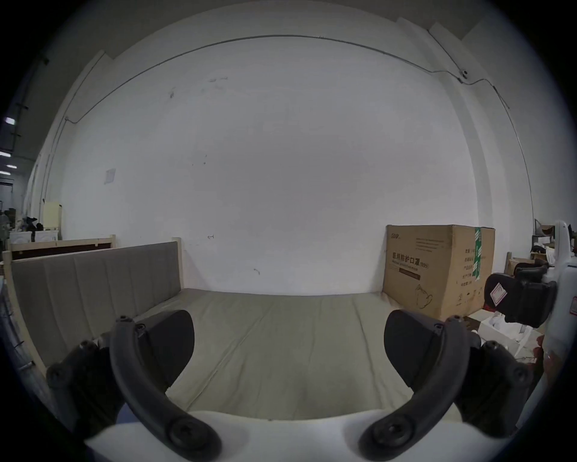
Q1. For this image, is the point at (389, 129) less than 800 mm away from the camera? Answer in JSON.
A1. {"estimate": false}

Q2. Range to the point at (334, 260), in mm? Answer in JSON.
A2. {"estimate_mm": 1124}

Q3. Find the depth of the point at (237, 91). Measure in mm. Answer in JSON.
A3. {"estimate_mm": 1084}

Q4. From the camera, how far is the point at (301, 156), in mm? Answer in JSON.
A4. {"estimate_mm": 1103}

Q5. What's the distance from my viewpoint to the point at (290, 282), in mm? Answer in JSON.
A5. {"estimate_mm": 1125}

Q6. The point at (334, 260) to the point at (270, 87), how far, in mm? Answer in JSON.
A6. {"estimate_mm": 1458}

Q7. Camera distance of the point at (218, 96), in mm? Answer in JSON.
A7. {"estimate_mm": 1086}

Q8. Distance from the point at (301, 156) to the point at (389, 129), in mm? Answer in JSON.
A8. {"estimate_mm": 803}

